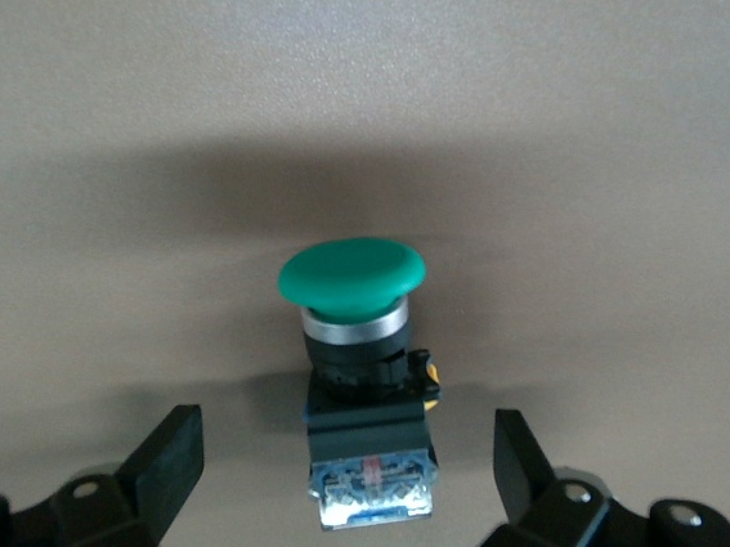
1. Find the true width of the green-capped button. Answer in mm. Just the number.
38
